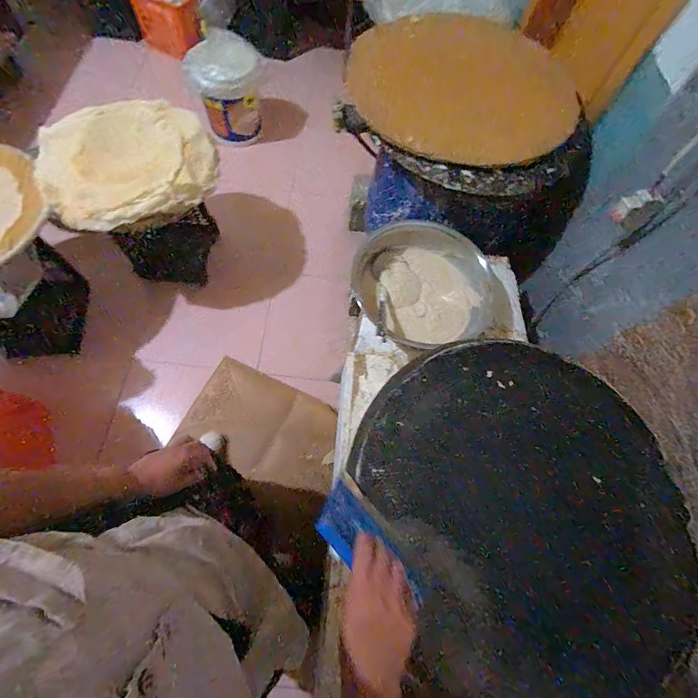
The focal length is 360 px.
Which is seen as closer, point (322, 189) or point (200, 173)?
point (200, 173)

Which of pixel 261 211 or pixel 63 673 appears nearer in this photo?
pixel 63 673

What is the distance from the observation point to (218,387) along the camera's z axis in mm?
1347

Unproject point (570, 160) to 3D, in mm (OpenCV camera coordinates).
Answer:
(549, -467, 888)

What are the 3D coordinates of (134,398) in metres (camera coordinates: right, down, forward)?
(-0.778, 0.179, 1.295)

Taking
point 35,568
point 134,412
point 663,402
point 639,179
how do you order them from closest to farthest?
point 35,568 < point 663,402 < point 639,179 < point 134,412

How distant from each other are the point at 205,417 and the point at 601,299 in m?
1.28

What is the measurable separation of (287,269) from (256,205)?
0.979 ft

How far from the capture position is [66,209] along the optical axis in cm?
100.2

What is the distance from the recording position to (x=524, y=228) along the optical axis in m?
1.02

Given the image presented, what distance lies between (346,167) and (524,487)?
140.6 cm

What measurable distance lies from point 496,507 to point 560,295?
747 mm

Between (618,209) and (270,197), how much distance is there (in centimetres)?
127.8

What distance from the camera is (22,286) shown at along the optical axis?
1042mm

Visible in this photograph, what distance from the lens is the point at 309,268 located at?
148.5cm

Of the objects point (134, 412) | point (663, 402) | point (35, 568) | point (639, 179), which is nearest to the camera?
point (35, 568)

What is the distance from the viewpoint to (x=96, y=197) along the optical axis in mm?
988

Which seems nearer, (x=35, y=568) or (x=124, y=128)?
(x=35, y=568)

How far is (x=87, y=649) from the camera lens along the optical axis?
0.631ft

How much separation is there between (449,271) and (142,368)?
3.711 ft

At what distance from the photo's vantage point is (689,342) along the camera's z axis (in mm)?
693

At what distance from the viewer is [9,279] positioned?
102.2 centimetres

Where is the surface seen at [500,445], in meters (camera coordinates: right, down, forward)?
(0.229, 0.145, 0.541)
